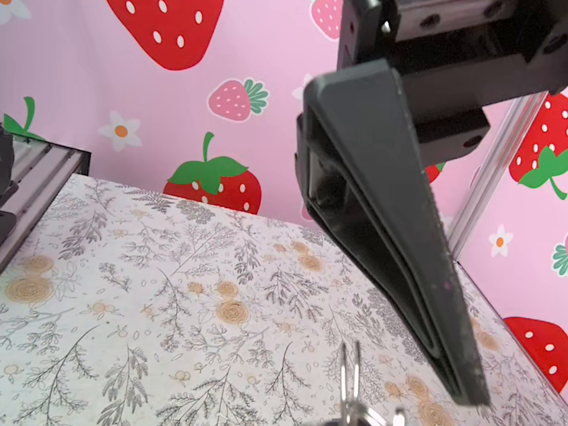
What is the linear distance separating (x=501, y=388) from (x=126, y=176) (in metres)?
0.669

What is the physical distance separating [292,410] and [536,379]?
0.401m

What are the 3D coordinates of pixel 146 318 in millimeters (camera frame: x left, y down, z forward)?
(141, 105, 475)

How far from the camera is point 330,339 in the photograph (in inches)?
20.76

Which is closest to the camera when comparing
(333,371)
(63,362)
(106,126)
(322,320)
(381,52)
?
(381,52)

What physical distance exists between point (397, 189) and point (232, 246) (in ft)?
1.827

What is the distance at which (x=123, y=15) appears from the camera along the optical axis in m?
0.654

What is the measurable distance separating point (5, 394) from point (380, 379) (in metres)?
0.356

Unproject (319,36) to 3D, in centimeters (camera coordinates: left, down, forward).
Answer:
(-6.3, -27.1, 68.4)

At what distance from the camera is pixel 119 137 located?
73.3 centimetres

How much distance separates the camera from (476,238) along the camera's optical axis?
83.8 centimetres

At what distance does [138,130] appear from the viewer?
0.730 meters

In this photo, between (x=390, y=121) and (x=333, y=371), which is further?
(x=333, y=371)

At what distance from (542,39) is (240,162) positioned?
2.222ft

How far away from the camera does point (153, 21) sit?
660mm

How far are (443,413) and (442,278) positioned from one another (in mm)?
458

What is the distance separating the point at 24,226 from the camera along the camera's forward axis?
0.541 m

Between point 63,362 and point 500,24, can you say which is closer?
point 500,24

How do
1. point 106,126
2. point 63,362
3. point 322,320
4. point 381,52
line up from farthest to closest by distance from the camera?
point 106,126 > point 322,320 > point 63,362 > point 381,52

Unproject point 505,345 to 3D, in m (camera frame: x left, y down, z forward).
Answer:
(-0.359, 0.201, 0.627)

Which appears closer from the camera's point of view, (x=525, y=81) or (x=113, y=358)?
(x=525, y=81)

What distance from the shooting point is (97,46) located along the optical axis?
2.200ft

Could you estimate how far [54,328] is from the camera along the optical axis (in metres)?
0.432
